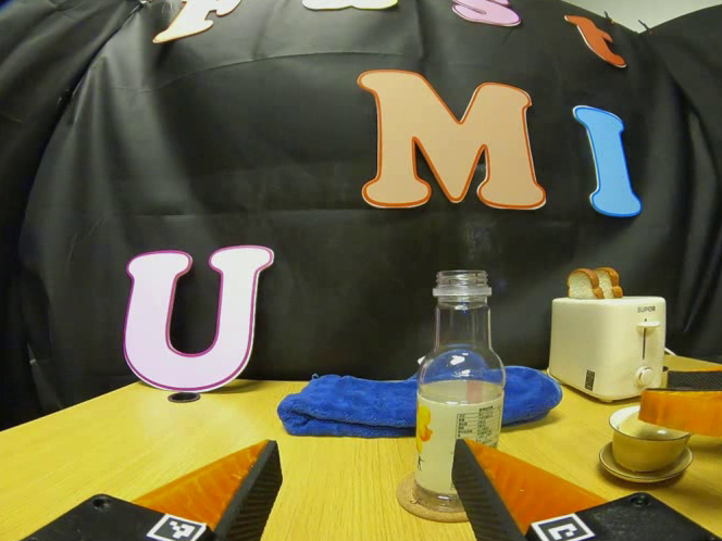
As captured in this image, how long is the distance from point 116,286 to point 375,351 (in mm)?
555

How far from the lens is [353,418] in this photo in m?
0.36

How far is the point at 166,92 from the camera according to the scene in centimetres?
63.3

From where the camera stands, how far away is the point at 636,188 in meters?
0.56

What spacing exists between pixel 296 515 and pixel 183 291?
1.731 feet

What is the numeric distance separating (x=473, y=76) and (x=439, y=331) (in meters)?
0.65

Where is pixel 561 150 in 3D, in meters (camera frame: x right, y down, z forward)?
(0.393, -0.279, 0.574)

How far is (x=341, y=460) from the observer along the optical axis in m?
0.30

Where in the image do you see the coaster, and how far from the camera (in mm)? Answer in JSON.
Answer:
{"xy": [415, 507], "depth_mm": 204}

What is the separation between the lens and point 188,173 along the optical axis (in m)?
0.62

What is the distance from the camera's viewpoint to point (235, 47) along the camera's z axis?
0.64m

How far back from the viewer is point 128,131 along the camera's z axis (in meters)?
0.62

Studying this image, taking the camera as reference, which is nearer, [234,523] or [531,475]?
[234,523]

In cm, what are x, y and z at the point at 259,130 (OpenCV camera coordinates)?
(-20.2, -31.7, 62.3)

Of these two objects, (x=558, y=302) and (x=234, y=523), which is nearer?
(x=234, y=523)

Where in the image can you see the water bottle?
(461,390)

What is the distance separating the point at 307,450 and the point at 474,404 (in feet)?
0.70

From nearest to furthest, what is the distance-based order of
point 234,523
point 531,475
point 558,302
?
point 234,523, point 531,475, point 558,302

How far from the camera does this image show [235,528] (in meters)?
0.07
